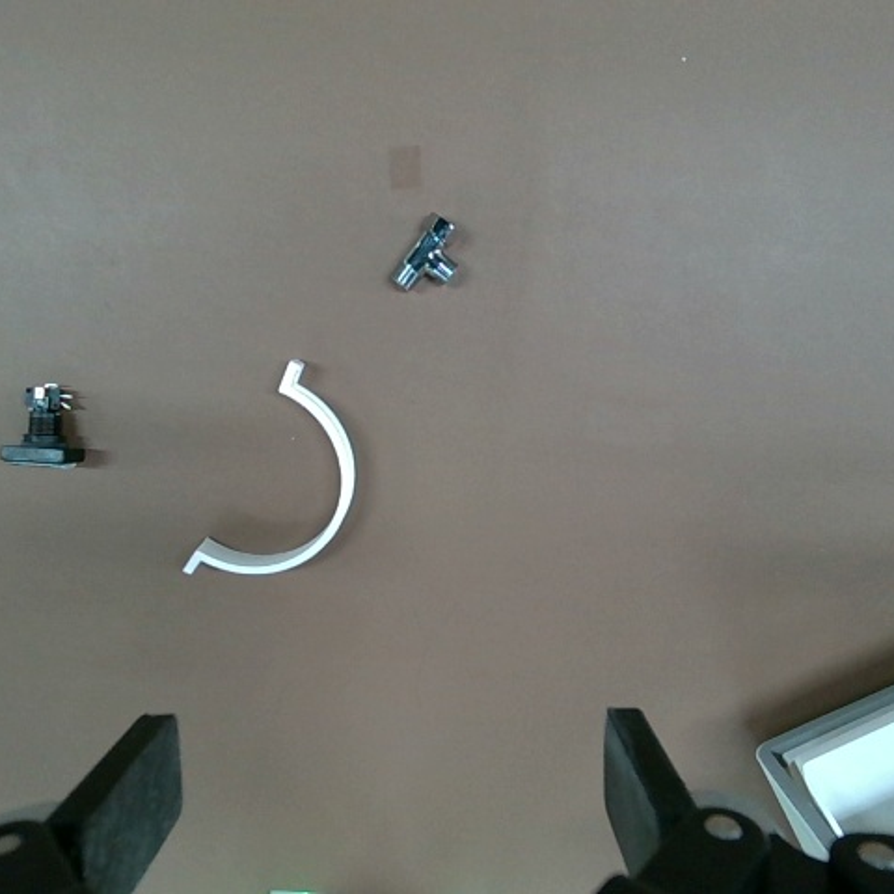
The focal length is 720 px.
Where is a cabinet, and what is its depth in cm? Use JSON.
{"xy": [883, 747], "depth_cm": 52.3}
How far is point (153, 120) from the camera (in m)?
0.531
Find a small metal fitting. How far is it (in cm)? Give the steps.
Pixel: (431, 257)
Endpoints: (414, 248), (454, 275)
Span in the image = √((454 - 414)² + (275 - 248)²) = 48 px
Physical span ≈ 3.6 cm
Depth = focal length · physical span / span in the image = 720 · 3.6 / 48 = 54.0 cm
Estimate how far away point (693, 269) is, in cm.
54.8
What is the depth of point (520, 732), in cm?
62.9
